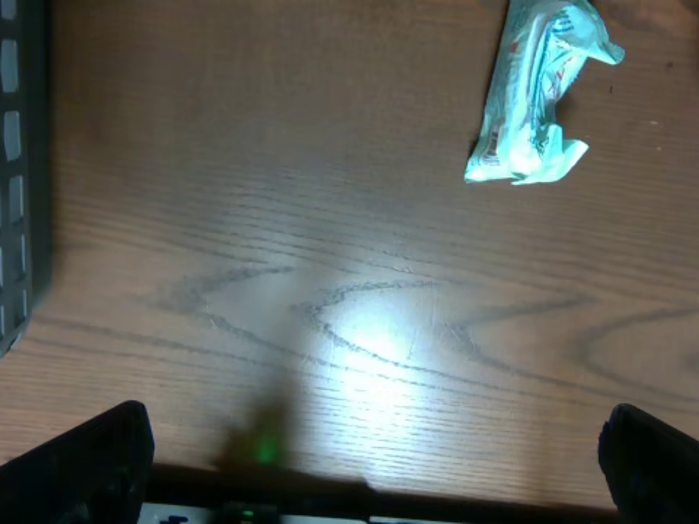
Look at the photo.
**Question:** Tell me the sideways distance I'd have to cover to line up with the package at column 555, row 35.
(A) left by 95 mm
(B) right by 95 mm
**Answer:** B

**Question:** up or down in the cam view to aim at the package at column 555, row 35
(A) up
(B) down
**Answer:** A

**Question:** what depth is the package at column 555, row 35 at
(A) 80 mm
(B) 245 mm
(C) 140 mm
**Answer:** B

